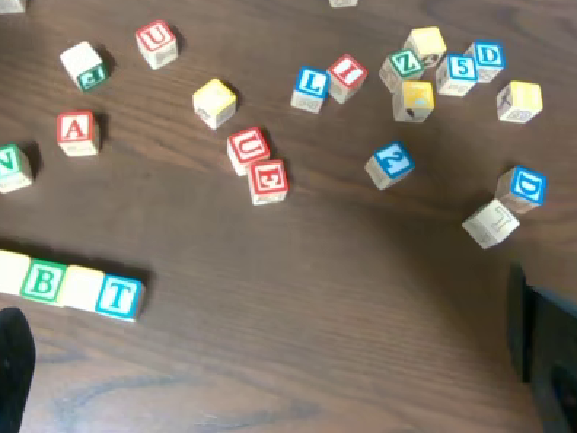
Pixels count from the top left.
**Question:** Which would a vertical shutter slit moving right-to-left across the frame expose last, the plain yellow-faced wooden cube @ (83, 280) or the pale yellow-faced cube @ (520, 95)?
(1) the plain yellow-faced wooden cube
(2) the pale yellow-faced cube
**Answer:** (1)

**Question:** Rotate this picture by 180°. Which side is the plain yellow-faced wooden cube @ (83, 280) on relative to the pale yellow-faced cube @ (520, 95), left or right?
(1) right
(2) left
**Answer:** (1)

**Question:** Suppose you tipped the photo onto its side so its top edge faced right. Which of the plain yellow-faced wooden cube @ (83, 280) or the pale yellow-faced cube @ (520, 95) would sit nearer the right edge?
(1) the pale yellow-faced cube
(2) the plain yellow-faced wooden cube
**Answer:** (1)

